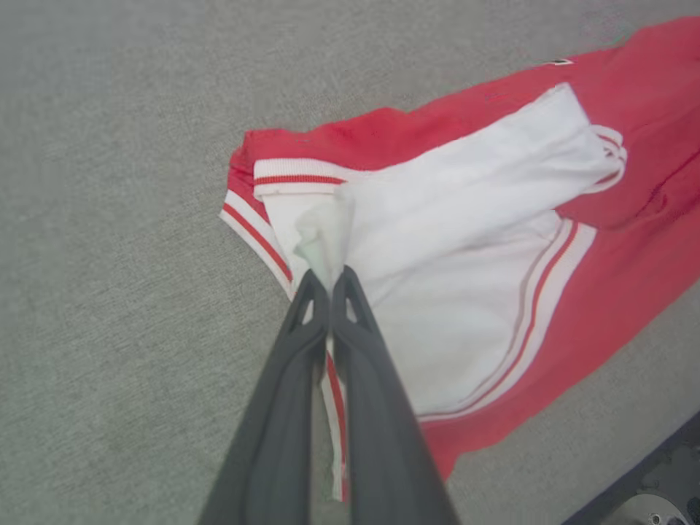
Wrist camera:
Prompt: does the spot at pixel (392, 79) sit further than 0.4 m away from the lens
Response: No

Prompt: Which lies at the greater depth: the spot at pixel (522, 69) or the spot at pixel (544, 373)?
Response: Out of the spot at pixel (522, 69) and the spot at pixel (544, 373), the one further from the camera is the spot at pixel (522, 69).

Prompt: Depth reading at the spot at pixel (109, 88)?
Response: The depth of the spot at pixel (109, 88) is 0.205 m.

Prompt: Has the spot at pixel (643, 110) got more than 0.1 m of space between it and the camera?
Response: Yes

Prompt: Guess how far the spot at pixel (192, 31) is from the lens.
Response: The camera sees the spot at pixel (192, 31) at a depth of 0.220 m.

